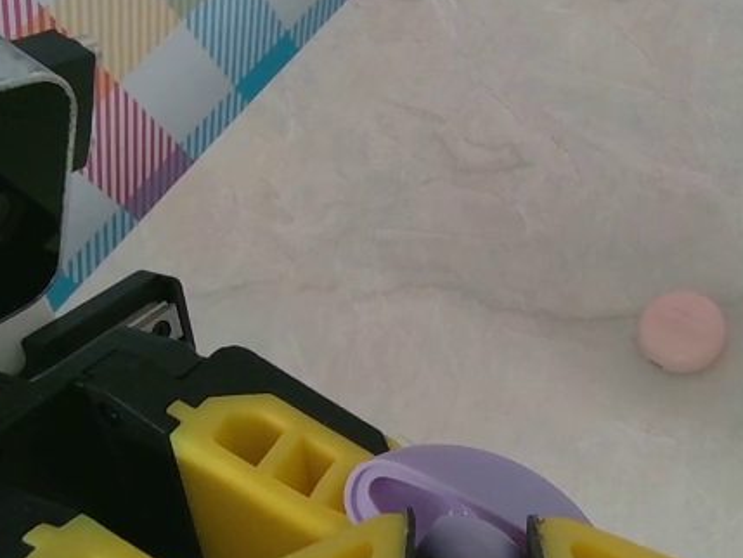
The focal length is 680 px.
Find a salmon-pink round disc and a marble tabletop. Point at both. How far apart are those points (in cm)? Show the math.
Salmon-pink round disc: pixel (681, 331), depth ≈ 39.3 cm
Marble tabletop: pixel (645, 104), depth ≈ 50.8 cm
Gap across the image ≈ 16.4 cm
Depth gap = 50.8 - 39.3 = 11.5 cm
Distance = √(gap across the image² + depth gap²) = √(16.4² + 11.5²) = 20.0 cm
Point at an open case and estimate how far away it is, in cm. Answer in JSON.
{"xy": [437, 487], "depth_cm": 10.5}
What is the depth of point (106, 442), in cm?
12.4
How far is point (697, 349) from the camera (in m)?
0.386
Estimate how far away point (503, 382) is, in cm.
43.3
